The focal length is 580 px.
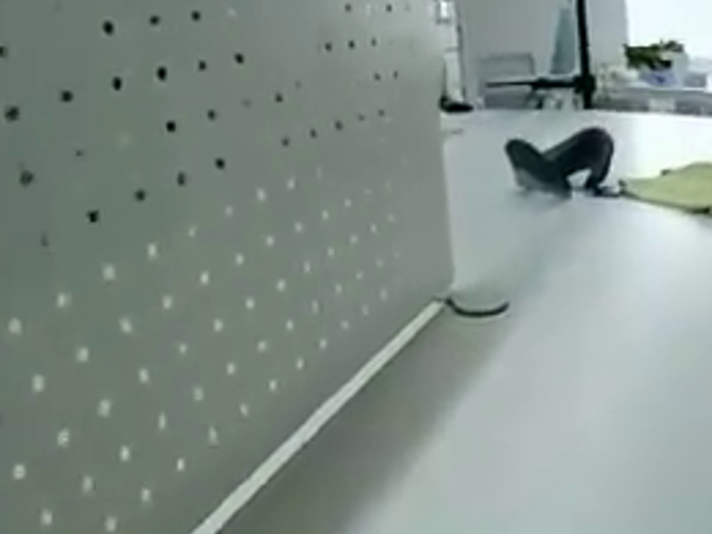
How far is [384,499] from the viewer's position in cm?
29.2

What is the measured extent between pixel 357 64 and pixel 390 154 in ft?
0.249

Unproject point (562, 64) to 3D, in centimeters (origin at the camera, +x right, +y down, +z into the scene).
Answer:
(71.1, -76.0, 192.4)

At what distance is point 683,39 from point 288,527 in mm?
5534

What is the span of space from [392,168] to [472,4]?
17.116 ft

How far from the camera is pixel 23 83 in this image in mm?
194

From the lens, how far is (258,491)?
12.43 inches

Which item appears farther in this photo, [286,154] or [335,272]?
[335,272]

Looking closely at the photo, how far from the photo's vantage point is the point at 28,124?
0.198 m

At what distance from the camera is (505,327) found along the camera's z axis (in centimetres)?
45.5

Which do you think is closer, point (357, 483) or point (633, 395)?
point (357, 483)

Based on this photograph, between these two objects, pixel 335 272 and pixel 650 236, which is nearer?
pixel 335 272

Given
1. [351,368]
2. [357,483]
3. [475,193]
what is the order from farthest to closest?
[475,193], [351,368], [357,483]

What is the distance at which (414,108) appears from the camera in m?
0.443

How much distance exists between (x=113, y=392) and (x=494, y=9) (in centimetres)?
538.2

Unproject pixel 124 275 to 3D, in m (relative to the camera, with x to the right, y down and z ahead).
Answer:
(-0.104, 0.000, 0.245)

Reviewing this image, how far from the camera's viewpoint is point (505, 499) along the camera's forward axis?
10.86 inches

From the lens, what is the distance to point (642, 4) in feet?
14.728

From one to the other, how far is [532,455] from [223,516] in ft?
0.592

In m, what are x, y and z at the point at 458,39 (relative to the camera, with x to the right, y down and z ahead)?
(0.828, -2.041, 4.823)

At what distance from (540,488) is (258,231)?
0.206 m

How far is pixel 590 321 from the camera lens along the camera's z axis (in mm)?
439

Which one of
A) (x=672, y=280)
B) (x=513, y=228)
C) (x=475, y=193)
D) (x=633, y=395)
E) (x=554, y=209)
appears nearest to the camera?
(x=633, y=395)
